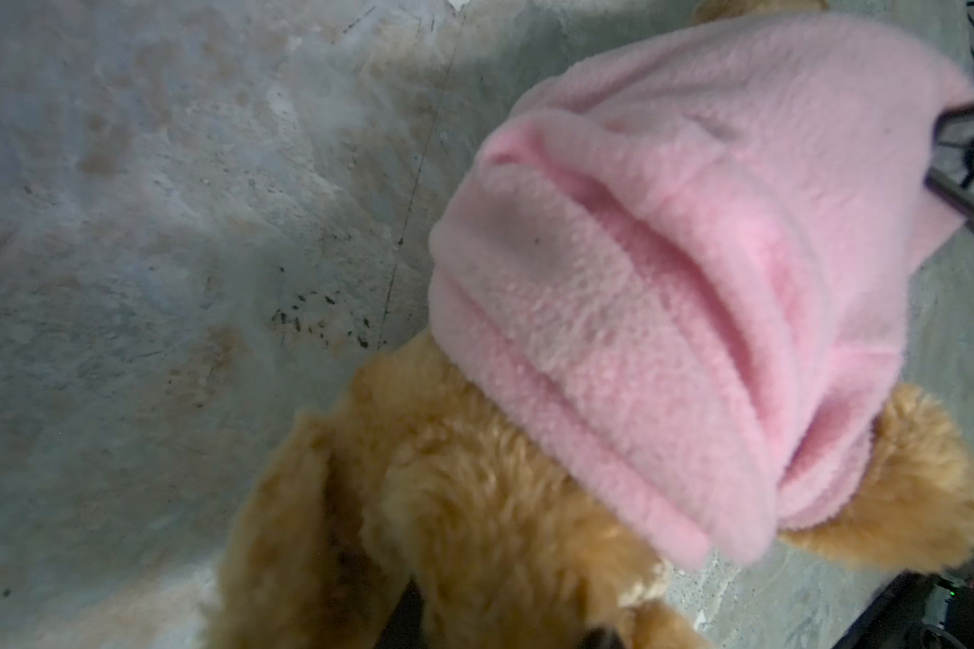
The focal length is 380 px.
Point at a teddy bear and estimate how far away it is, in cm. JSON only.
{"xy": [634, 209], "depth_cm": 7.2}
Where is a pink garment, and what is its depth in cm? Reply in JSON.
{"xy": [684, 236], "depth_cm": 6.9}
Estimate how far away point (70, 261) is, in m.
0.108
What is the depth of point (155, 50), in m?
0.116
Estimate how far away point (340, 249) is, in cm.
13.7
